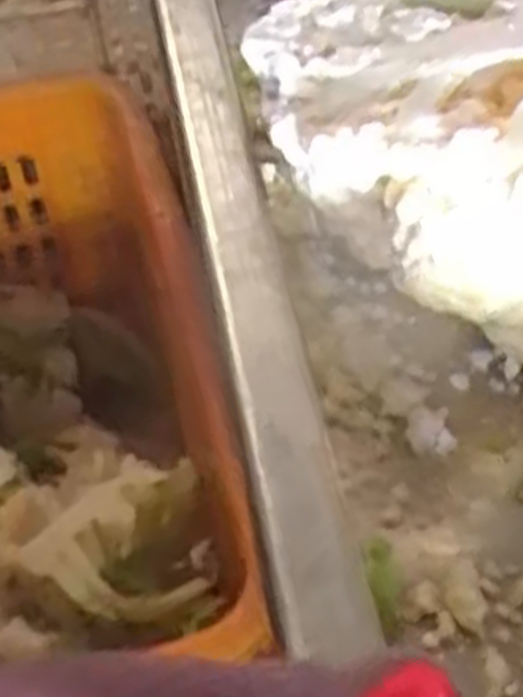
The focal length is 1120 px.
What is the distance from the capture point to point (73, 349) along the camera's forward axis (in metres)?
0.739

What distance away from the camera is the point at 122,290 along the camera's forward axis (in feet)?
2.368

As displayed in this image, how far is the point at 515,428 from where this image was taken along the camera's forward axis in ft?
1.111

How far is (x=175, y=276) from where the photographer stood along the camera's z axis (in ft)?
1.858

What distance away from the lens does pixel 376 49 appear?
313 mm

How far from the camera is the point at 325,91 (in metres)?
0.309

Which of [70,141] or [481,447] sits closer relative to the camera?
[481,447]

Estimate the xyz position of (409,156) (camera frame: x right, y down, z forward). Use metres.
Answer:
(0.038, -0.049, 0.281)

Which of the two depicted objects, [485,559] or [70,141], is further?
[70,141]

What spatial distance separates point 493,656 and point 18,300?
0.482 m

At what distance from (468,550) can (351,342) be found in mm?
75

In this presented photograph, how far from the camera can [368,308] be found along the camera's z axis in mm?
360

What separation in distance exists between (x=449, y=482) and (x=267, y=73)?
0.430 ft

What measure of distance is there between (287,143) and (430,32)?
5.3 cm

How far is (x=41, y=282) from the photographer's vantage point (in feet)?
2.342

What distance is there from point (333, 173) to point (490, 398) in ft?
0.310

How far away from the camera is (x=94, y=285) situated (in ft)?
2.364

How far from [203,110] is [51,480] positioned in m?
0.361

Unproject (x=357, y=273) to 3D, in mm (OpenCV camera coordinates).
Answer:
(32, -25, 370)

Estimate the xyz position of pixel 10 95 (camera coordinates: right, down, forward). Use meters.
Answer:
(-0.134, -0.135, 0.605)
